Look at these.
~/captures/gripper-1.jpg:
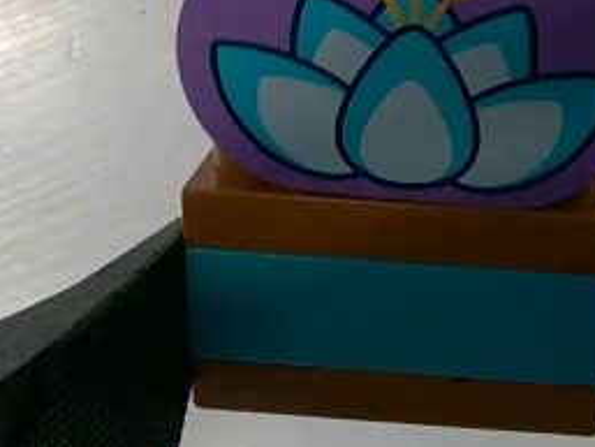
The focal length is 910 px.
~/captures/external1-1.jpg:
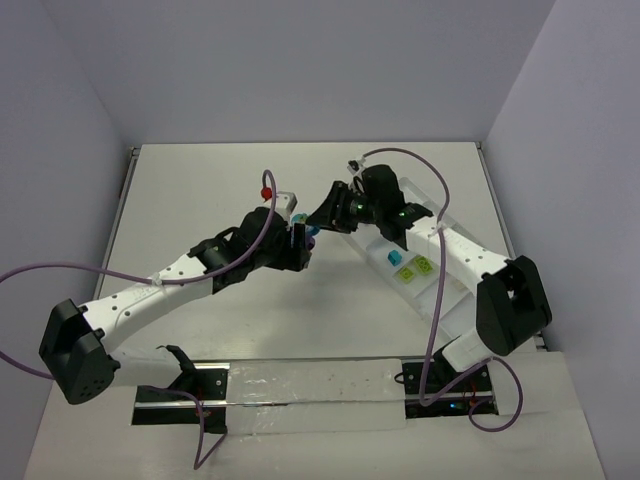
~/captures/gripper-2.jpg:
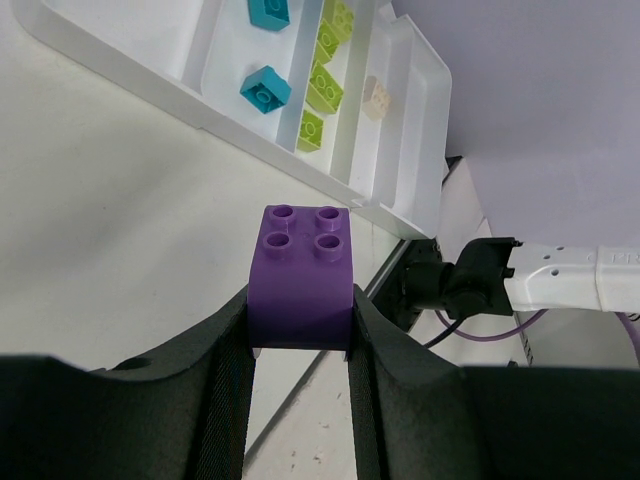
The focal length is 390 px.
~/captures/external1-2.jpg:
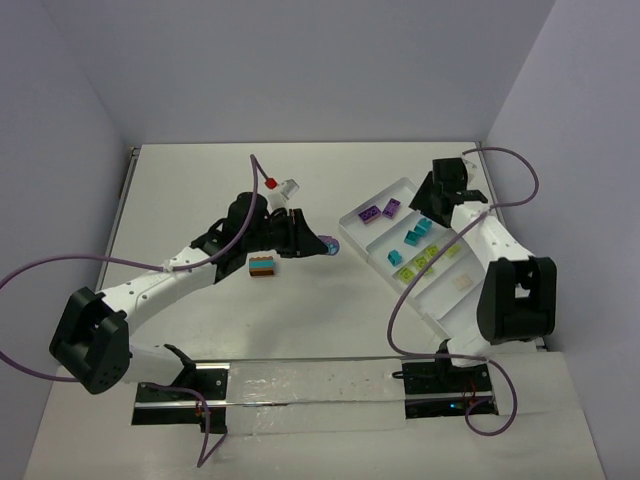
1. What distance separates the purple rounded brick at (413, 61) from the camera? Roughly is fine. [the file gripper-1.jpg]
roughly 12 cm
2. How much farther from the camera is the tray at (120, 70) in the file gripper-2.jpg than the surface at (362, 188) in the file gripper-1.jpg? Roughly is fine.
13 cm
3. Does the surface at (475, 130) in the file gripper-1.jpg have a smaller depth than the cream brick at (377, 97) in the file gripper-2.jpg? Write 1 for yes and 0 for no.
1
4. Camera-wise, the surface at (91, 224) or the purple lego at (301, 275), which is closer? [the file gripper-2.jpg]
the purple lego at (301, 275)
